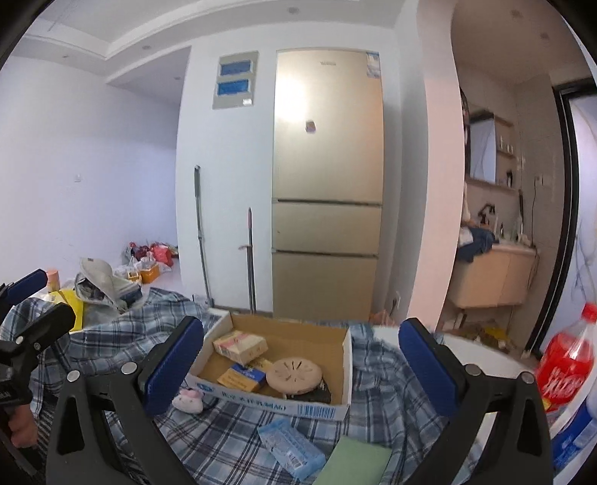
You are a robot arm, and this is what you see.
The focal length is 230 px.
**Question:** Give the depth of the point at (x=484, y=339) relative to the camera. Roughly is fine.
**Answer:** 1.3 m

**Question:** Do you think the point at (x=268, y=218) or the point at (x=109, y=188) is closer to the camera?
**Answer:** the point at (x=268, y=218)

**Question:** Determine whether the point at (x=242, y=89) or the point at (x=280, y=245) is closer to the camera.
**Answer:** the point at (x=280, y=245)

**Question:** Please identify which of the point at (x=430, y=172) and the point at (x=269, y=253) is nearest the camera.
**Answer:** the point at (x=430, y=172)

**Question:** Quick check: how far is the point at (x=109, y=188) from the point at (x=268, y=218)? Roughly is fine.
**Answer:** 2.2 m

